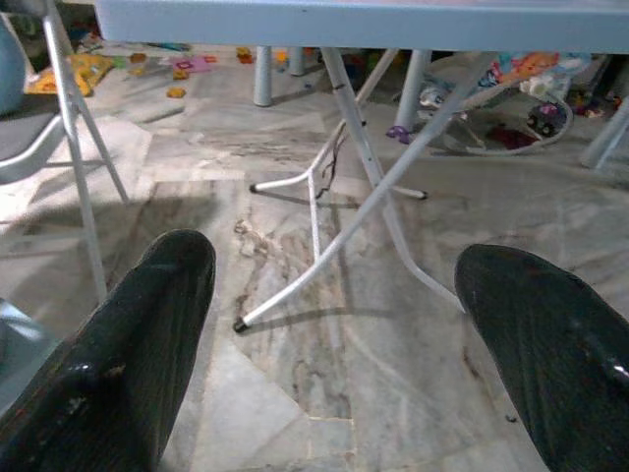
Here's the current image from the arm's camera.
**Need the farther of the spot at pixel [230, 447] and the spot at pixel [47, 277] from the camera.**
spot at pixel [47, 277]

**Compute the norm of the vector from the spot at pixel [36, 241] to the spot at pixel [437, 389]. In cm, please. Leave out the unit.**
112.1

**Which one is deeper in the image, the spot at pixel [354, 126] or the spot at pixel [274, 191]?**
spot at pixel [274, 191]

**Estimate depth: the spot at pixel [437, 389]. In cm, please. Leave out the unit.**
86.3

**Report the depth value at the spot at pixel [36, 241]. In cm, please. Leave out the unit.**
110.4

